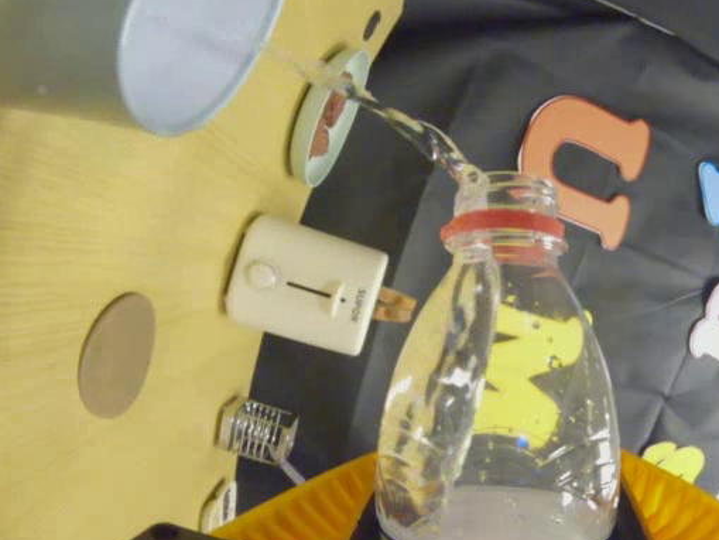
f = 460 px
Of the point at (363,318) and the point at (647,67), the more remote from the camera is the point at (647,67).
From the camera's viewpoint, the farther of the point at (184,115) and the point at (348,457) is the point at (348,457).
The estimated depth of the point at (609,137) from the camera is 34.0 inches.
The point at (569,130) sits 33.7 inches from the camera.
